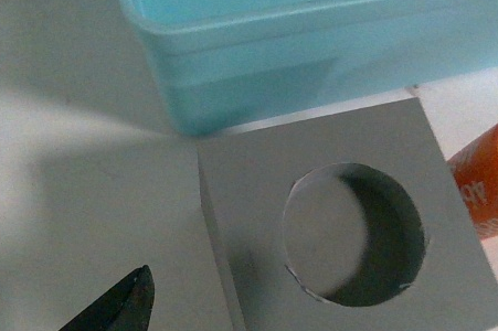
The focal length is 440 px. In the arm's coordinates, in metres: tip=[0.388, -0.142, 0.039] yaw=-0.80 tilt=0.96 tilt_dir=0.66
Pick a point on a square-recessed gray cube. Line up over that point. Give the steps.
Square-recessed gray cube: at (420, 291)
Where the gripper would land: (288, 299)
Offset right in the image: about 0.044 m
Offset up in the image: about 0.004 m
Image right, in the arm's axes = (cos(yaw), sin(yaw)) = (cos(-0.80), sin(-0.80)) = (0.697, -0.717)
Image up, in the arm's axes = (-sin(yaw), cos(yaw)) = (0.717, 0.697)
Move = offset right * image right + offset up * image up = 0.044 * (0.697, -0.717) + 0.004 * (0.717, 0.697) = (0.034, -0.029) m
Goal = tip + move = (0.388, -0.142) + (0.034, -0.029) = (0.422, -0.171) m
Length of the move = sqrt(0.034^2 + (-0.029)^2) = 0.045 m
Already lined up (within 0.02 m)? 0.045 >= 0.02, so no
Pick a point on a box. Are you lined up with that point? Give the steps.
Box: at (260, 18)
Where the gripper would land: (288, 299)
Offset right in the image: about -0.016 m
Offset up in the image: about 0.088 m
Image right, in the arm's axes = (cos(yaw), sin(yaw)) = (cos(-0.80), sin(-0.80)) = (0.697, -0.717)
Image up, in the arm's axes = (-sin(yaw), cos(yaw)) = (0.717, 0.697)
Move = offset right * image right + offset up * image up = -0.016 * (0.697, -0.717) + 0.088 * (0.717, 0.697) = (0.052, 0.073) m
Goal = tip + move = (0.388, -0.142) + (0.052, 0.073) = (0.440, -0.069) m
Length of the move = sqrt(0.052^2 + 0.073^2) = 0.090 m
Lined up (within 0.02 m)? 0.090 >= 0.02, so no
